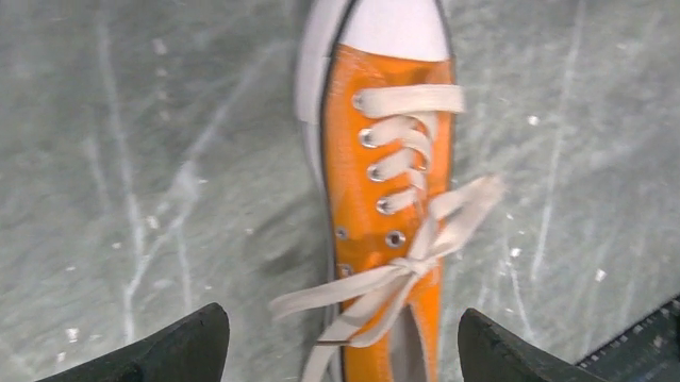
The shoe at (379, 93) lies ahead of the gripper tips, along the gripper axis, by 4 inches.
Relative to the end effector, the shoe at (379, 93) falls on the right.
